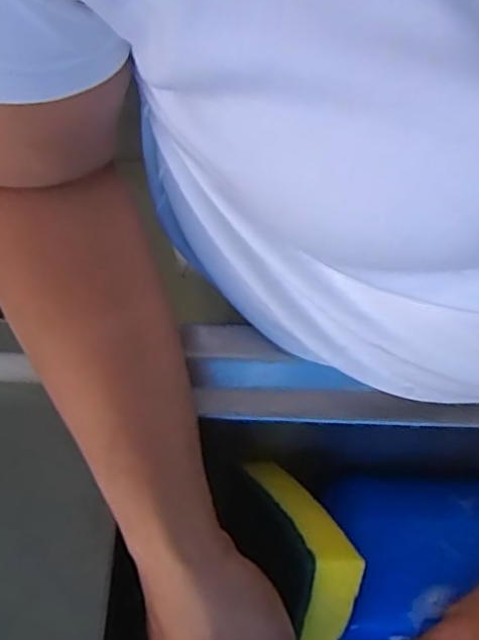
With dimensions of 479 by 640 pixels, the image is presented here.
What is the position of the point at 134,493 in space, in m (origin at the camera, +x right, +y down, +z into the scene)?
(-0.048, 0.077, 0.289)

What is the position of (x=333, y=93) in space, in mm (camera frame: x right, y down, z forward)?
(23, -57, 157)

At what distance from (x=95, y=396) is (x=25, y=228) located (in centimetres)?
8.6

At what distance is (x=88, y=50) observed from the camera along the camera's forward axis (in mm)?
205

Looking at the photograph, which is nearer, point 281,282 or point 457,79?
point 457,79

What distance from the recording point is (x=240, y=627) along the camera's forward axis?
11.30 inches

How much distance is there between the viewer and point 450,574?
1.157 ft

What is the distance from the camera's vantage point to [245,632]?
11.33 inches

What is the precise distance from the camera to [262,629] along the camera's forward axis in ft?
0.963

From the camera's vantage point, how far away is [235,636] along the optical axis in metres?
0.285

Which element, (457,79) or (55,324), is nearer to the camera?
(457,79)

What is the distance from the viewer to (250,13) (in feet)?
0.480

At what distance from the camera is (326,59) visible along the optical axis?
0.151 meters

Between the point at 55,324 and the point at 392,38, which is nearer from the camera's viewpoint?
the point at 392,38

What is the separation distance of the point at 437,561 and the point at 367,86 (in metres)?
0.288

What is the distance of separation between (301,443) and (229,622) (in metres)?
0.145

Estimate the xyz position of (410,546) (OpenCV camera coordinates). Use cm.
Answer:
(9.6, 12.6, 36.5)

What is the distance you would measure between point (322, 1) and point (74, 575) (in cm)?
28.2

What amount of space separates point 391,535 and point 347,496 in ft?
0.117

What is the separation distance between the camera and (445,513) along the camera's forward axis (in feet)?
1.227

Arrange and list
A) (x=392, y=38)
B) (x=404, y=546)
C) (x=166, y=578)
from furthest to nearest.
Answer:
(x=404, y=546)
(x=166, y=578)
(x=392, y=38)

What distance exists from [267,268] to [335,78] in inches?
5.83

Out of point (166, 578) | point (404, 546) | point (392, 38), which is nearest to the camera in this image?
point (392, 38)
